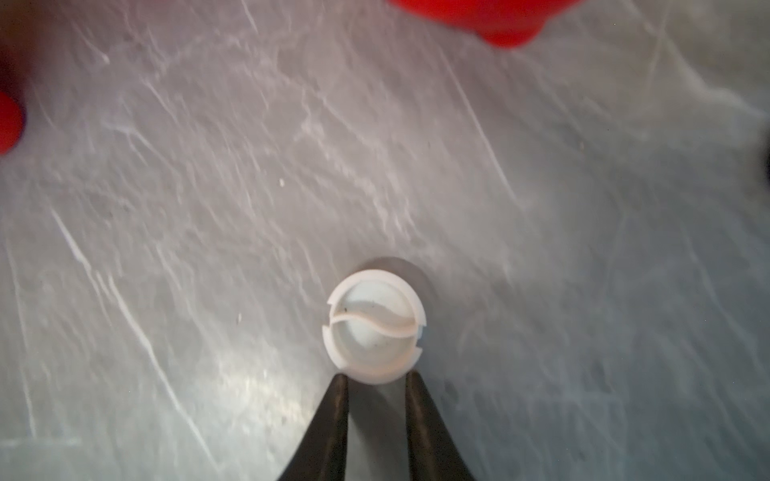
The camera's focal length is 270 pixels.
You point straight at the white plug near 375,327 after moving 0.1 cm left and 1.8 cm up.
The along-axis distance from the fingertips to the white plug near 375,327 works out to 0.9 cm.
